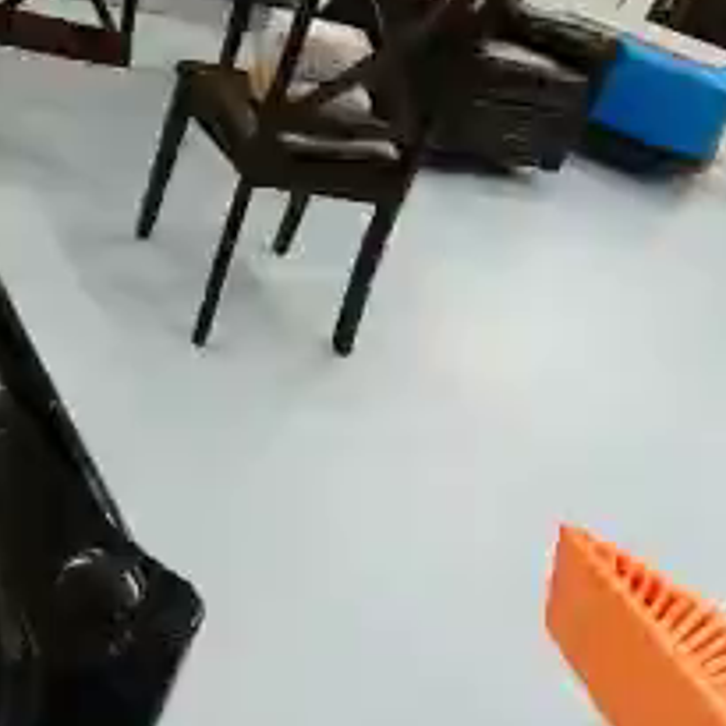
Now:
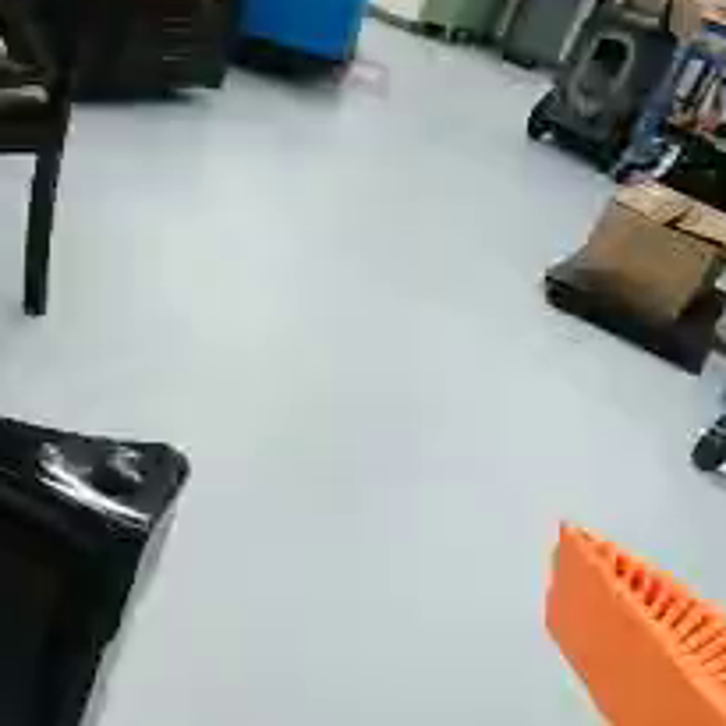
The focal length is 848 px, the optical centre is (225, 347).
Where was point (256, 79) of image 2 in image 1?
[599, 168]
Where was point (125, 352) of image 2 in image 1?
[420, 407]
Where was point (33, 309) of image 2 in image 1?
[340, 348]
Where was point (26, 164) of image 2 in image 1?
[363, 213]
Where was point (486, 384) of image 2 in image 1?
out of view
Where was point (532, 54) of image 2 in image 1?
out of view
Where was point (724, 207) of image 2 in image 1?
out of view
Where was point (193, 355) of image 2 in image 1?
[486, 425]
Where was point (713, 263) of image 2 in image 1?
out of view
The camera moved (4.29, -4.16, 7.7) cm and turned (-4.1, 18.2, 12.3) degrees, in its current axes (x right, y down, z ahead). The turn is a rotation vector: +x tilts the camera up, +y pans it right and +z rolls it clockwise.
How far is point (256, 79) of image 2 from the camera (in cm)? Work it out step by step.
In image 1: (599, 168)
Lens distortion: small
Without the rotation = (599, 168) rotated by (4.1, -18.2, -12.3) degrees = (265, 75)
Shift in x = 265 - 256 = 9 px, too small to triangulate
Depth by eye ≈ 401.5 cm
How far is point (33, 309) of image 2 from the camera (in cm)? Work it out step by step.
In image 1: (340, 348)
Lens distortion: small
Without the rotation = (340, 348) rotated by (4.1, -18.2, -12.3) degrees = (61, 291)
Shift in x = 61 - 33 = 28 px
Pixels from centre = 61 - 225 = -164 px
Depth = (focal length · move right - pixels from centre · move ahead) / shift = (848 · 4.29 - (-164) · 7.7) / 28 = (3637.92 - (-1262.8)) / 28 = 4900.72 / 28 = 175.0 cm
